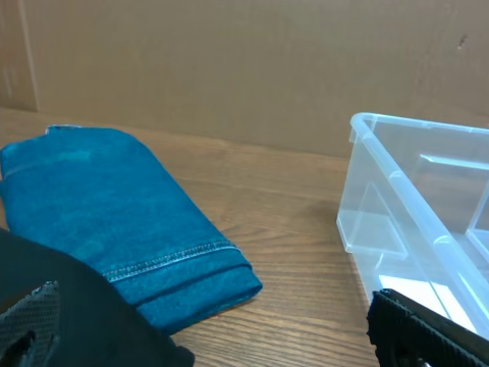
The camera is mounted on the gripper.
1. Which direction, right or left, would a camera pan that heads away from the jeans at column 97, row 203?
Right.
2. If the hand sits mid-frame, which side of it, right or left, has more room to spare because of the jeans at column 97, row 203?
Right.
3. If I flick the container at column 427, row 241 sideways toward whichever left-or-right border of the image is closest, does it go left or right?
Right.
